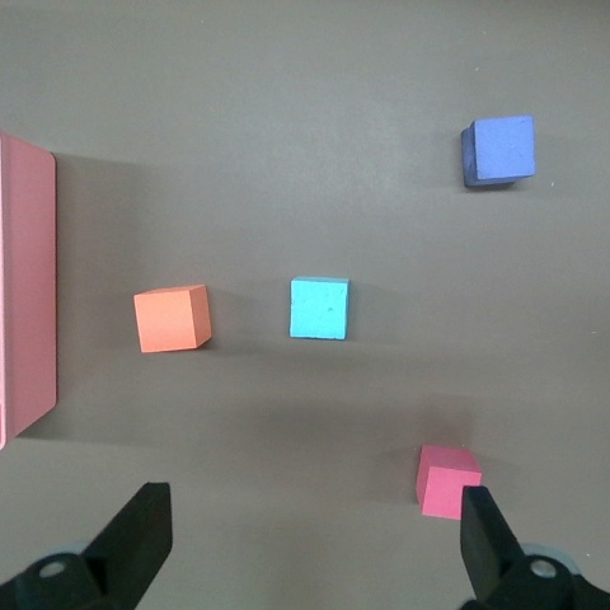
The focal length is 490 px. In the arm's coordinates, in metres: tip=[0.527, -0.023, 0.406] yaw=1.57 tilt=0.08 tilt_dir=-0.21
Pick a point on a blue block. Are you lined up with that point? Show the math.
Blue block: at (496, 145)
Spot straight below the gripper: (345, 312)
Offset right in the picture ≈ 0.154 m
Offset up in the picture ≈ 0.165 m
Picture right, in the arm's axes = (cos(yaw), sin(yaw)) = (cos(1.57), sin(1.57)) = (0.001, 1.000)
Picture up, in the arm's axes = (-sin(yaw), cos(yaw)) = (-1.000, 0.001)
Move = offset right * picture right + offset up * picture up = 0.154 * (0.001, 1.000) + 0.165 * (-1.000, 0.001) = (-0.165, 0.154) m
New position = tip + move = (0.527, -0.023) + (-0.165, 0.154) = (0.362, 0.131) m
Distance to move = sqrt((-0.165)^2 + 0.154^2) = 0.226 m
Lined up (within 0.02 m)? 0.226 >= 0.02, so no
